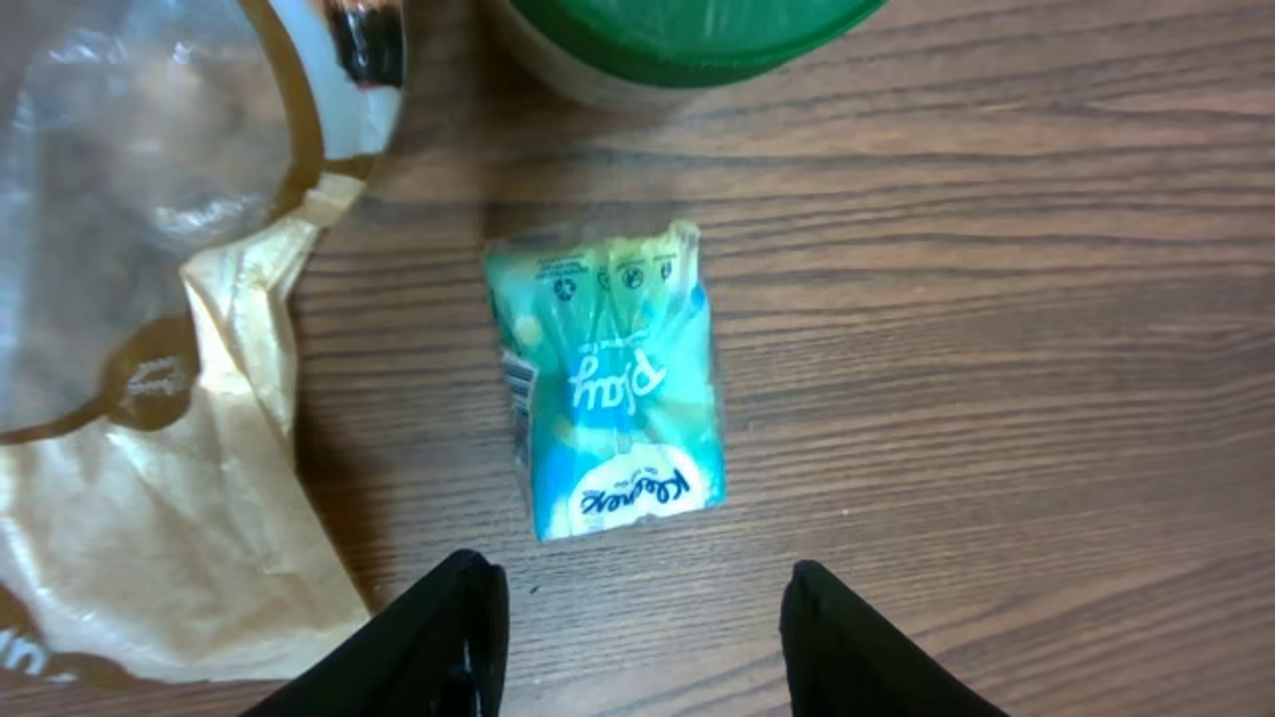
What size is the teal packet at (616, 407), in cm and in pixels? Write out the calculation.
Actual span ~ 7.0 cm
Endpoints: (590, 239), (634, 522)
Apparent span = sqrt((634 - 590)**2 + (522 - 239)**2) = 286 px
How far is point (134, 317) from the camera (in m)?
0.119
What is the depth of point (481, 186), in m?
0.158
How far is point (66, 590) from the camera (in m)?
0.120
